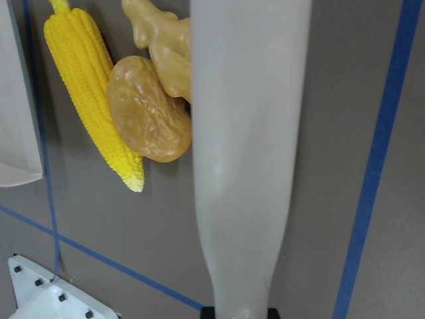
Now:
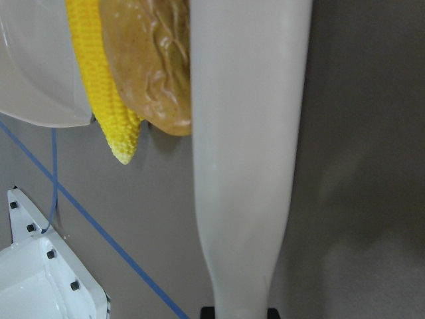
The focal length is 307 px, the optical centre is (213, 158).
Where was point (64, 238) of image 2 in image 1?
[70, 281]
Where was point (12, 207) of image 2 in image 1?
[16, 271]
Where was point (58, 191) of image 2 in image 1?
[60, 242]
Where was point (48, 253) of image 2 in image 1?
[59, 297]
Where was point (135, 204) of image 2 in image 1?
[127, 227]
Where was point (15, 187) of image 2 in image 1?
[15, 254]
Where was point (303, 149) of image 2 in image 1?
hidden
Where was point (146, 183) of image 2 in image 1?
[133, 208]
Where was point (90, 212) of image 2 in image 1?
[92, 248]
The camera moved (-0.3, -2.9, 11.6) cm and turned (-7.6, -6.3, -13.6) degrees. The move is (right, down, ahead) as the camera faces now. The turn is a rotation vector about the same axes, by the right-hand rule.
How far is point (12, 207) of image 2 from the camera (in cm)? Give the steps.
Same point in image 1: (16, 271)
Lens distortion: small
With the camera's turn undone = (16, 271) rotated by (7.6, 6.3, 13.6) degrees = (51, 181)
Parallax in x = 51 − 12 = 39 px
Pixels from centre = 51 − 213 = -162 px
Depth = (focal length × move right − pixels from centre × move ahead) / parallax = (307 × (-0.3) − (-162) × 11.6) / 39 = (-92.1 − (-1879.2)) / 39 = 1787.1 / 39 = 45.8 cm
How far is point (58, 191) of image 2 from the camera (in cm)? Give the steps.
Same point in image 1: (60, 242)
Lens distortion: small
With the camera's turn undone = (60, 242) rotated by (7.6, 6.3, 13.6) degrees = (93, 165)
Parallax in x = 93 − 58 = 35 px
Pixels from centre = 93 − 213 = -120 px
Depth = (focal length × move right − pixels from centre × move ahead) / parallax = (307 × (-0.3) − (-120) × 11.6) / 35 = (-92.1 − (-1392)) / 35 = 1299.9 / 35 = 37.1 cm
